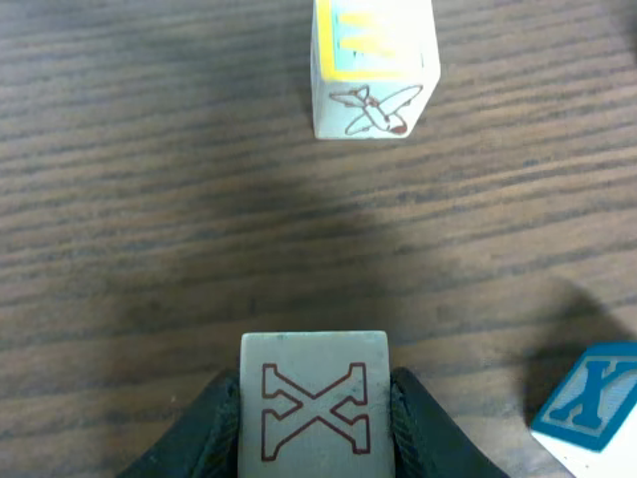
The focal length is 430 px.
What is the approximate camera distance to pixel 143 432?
0.108 metres

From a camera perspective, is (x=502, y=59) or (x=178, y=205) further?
(x=502, y=59)

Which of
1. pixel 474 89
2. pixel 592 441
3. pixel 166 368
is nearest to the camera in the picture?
pixel 592 441

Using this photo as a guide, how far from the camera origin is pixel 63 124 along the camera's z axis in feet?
0.420

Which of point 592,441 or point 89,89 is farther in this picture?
point 89,89

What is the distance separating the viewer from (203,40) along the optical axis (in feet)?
0.455

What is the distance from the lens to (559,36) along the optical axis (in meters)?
0.148

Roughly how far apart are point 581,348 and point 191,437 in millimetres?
108

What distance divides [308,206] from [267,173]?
0.052 feet

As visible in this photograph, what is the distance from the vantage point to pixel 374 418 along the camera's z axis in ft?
0.269

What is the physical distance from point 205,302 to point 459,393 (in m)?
0.073

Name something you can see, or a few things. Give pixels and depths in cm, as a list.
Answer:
- butterfly-marked block [373,67]: 10.5 cm
- blue-topped block [609,397]: 9.6 cm

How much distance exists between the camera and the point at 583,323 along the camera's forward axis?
12.2 centimetres

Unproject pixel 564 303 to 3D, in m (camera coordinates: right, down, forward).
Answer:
(0.070, 0.018, 0.123)

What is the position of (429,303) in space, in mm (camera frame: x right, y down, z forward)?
(31, 18, 121)

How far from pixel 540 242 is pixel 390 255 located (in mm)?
45

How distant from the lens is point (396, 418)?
0.265 feet

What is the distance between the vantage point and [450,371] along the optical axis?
0.116 m
